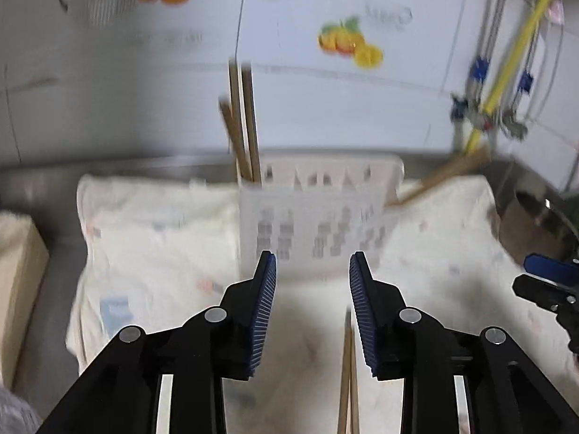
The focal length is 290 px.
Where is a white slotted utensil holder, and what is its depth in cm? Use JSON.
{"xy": [315, 213], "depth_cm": 28.5}
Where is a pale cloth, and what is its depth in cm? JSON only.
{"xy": [160, 231], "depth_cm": 33.9}
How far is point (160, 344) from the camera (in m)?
0.065
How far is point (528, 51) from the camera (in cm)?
40.2
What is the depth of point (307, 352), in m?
0.267
